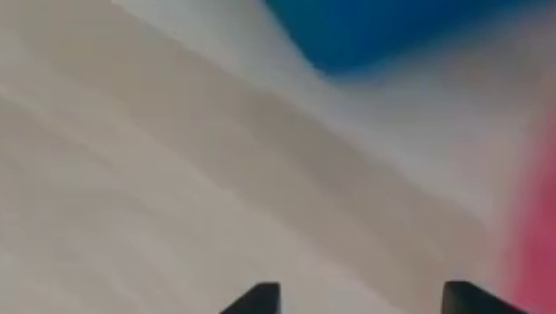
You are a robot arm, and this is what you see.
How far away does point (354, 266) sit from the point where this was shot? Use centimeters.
About 22.5 centimeters

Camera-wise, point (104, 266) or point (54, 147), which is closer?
Point (104, 266)

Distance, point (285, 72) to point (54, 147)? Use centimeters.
About 10.6 centimeters

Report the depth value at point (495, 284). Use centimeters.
About 21.9 centimeters

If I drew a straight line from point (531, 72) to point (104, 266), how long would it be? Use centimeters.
About 20.6 centimeters

